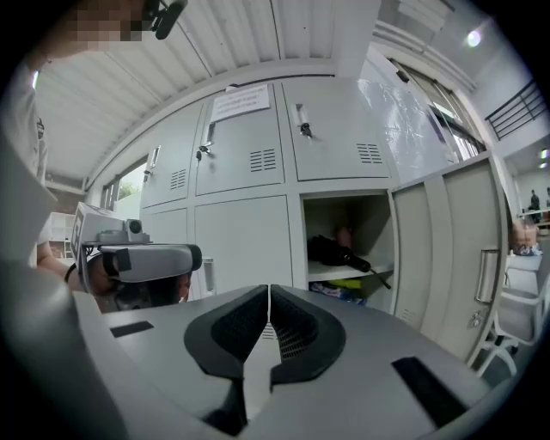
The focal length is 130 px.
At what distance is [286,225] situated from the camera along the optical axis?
0.301 meters

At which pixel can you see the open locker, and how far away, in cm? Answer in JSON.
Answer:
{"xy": [345, 214], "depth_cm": 64.4}

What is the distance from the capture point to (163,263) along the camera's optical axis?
0.090 m

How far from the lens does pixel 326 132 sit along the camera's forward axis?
12.10 inches

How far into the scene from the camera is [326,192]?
301mm

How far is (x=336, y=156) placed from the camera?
0.980 ft

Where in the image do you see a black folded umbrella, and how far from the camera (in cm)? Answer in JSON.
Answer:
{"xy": [339, 253], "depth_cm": 39.0}

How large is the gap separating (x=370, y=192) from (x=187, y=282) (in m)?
0.422

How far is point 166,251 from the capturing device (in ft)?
0.298

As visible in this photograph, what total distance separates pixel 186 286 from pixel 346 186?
14.46 inches

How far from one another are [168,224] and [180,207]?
0.237 feet

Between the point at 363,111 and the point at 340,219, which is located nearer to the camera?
the point at 363,111

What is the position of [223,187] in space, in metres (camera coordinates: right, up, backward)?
(-0.139, 0.085, -0.335)

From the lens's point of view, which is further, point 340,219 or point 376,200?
point 340,219

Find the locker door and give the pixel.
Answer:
(448, 249)

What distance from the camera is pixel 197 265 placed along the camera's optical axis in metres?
0.107

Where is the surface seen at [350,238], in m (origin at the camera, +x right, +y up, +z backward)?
(0.360, -0.093, -0.566)

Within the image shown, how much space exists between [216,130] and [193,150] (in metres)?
0.102

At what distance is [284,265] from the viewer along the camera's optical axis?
0.960 feet

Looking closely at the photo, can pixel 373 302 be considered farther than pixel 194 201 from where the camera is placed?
Yes
